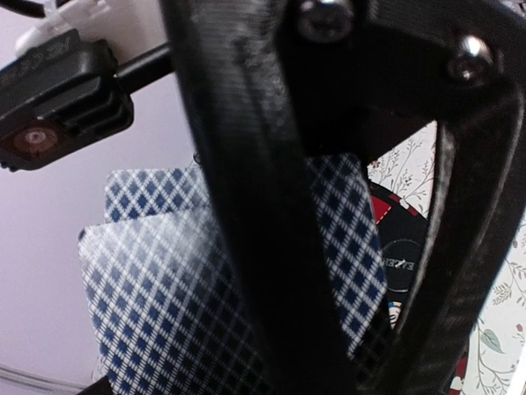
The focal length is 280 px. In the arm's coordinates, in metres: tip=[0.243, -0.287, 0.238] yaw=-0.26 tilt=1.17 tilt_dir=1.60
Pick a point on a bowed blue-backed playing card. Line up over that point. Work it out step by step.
Bowed blue-backed playing card: pixel (173, 324)
Spot straight below the gripper: (261, 335)
Offset right in the picture ≈ 0.014 m, ignoring height (the point only appears left of the landing spot because of the viewpoint)
Offset up in the picture ≈ -0.006 m, ignoring height (the point only appears above the landing spot because of the viewpoint)
Picture right, in the arm's axes = (cos(yaw), sin(yaw)) = (cos(-0.26), sin(-0.26)) = (0.966, -0.257)
Picture up, in the arm's axes = (-sin(yaw), cos(yaw)) = (0.257, 0.966)
Move = offset right × picture right + offset up × picture up = 0.014 × (0.966, -0.257) + (-0.006) × (0.257, 0.966) = (0.012, -0.009) m
Goal = tip + move = (0.243, -0.287) + (0.012, -0.009) = (0.255, -0.296) m
Distance to move = √(0.012² + (-0.009)²) = 0.015 m
Lined up before moving (within 0.02 m)? 0.015 < 0.02, so yes
